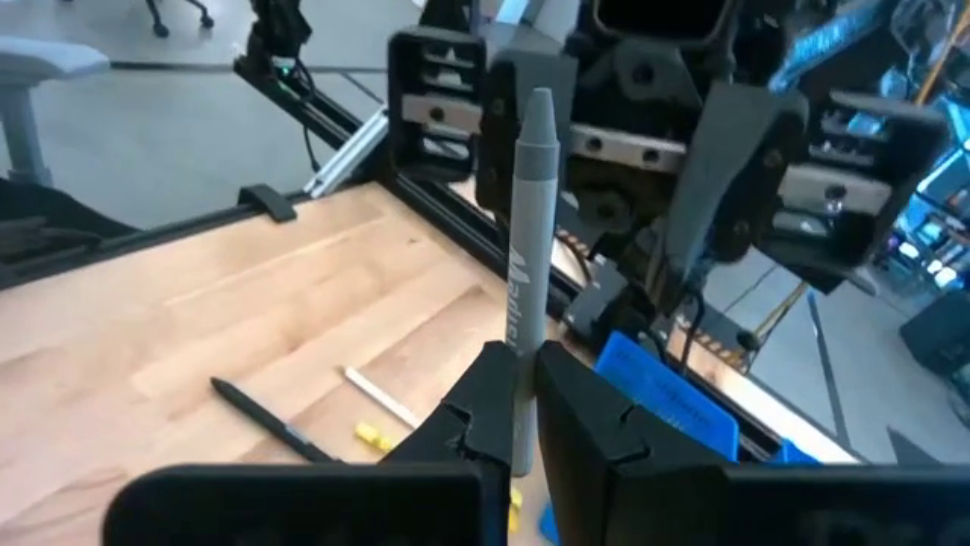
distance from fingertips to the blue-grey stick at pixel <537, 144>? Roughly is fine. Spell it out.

Five centimetres

